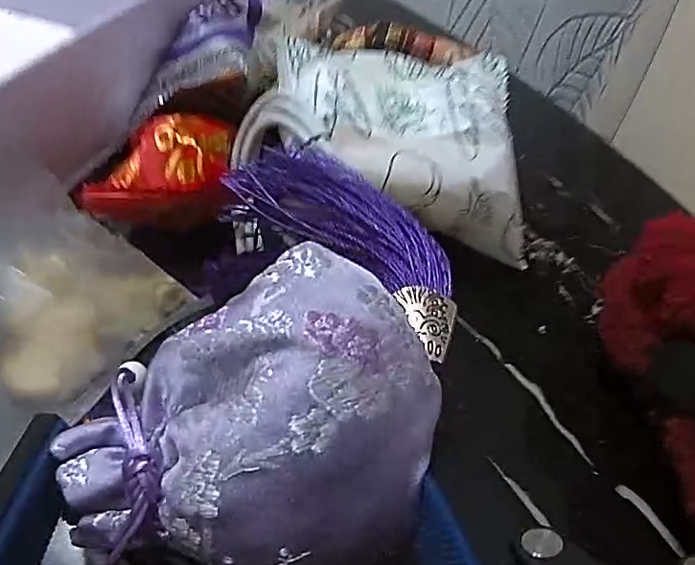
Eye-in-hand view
**Question:** Which one is closer to the lens, the point at (413, 17) or the point at (322, 558), in this image? Tell me briefly.
**Answer:** The point at (322, 558) is closest.

**Question:** i need the depth for the point at (504, 545)
Round it. Tell me briefly.
**Answer:** Estimated at 8 centimeters.

**Question:** Which one is more distant from the lens: the point at (626, 131) or the point at (248, 117)? Tell me briefly.
**Answer:** The point at (626, 131) is the more distant one.

**Question:** quick check: the point at (508, 162) or the point at (205, 433) closer to cam? Tell me briefly.
**Answer:** It looks like the point at (205, 433) is nearer.

**Question:** The point at (413, 17) and the point at (504, 545): distance? Round it. Tell me briefly.
**Answer:** About 35 centimeters.

